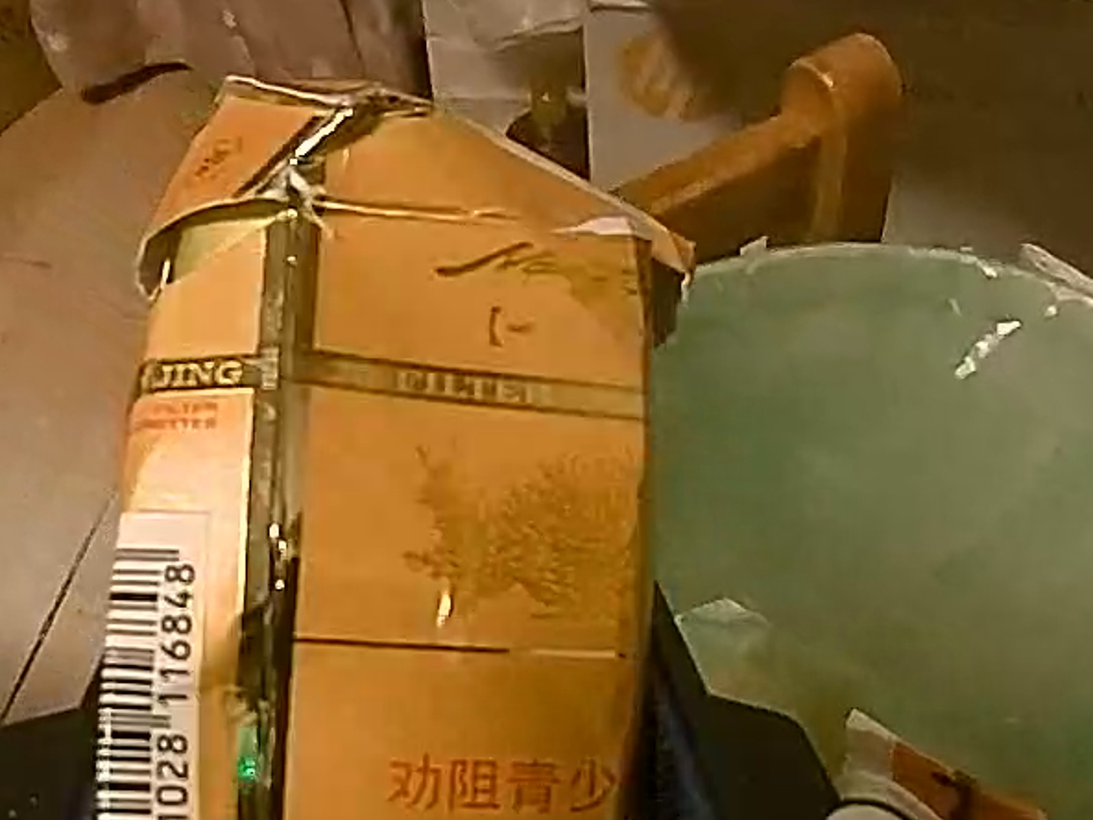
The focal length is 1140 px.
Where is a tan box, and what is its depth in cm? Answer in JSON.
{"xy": [381, 595], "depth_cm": 8.8}
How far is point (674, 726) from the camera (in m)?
0.091
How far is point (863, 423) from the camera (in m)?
0.311
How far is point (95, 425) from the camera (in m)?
1.020
